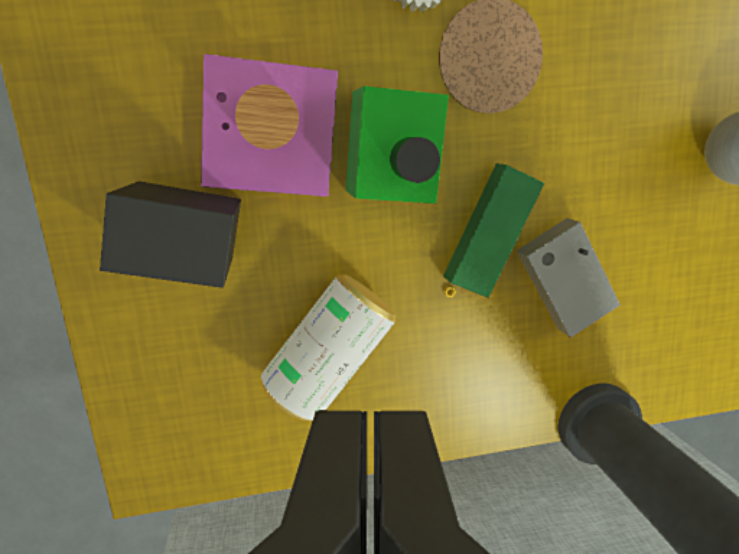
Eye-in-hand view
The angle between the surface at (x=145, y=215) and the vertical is 90°.
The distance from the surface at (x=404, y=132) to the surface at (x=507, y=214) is 13.3 centimetres.
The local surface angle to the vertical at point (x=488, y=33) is 90°.
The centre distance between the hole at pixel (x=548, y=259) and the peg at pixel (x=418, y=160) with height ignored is 17.4 centimetres.
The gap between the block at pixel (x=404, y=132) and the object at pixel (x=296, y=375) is 7.2 centimetres.
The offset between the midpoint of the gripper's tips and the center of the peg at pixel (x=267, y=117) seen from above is 6.3 centimetres.
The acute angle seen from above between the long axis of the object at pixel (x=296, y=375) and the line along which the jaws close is 52°.
